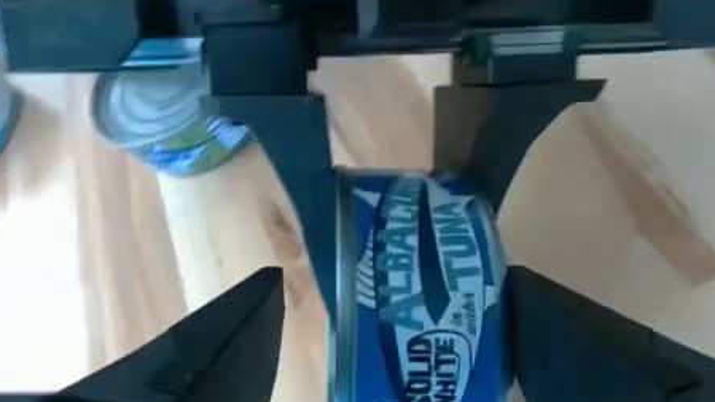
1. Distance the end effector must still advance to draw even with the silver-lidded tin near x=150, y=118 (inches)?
5.2 in
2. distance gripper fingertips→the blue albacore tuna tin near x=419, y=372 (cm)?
1.9 cm
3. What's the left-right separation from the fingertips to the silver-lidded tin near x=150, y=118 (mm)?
left: 100 mm
